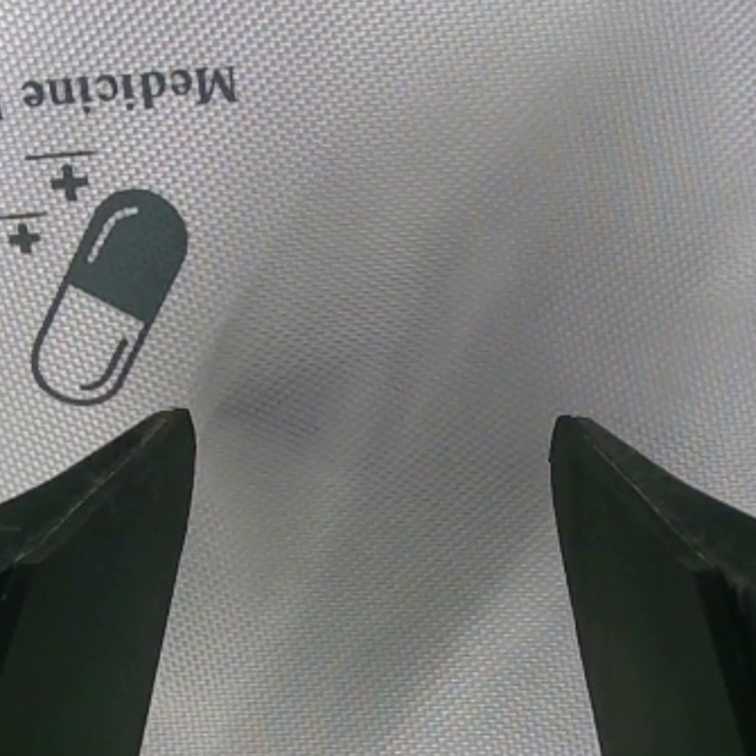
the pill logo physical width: 1.7 centimetres.
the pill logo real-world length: 4.0 centimetres.
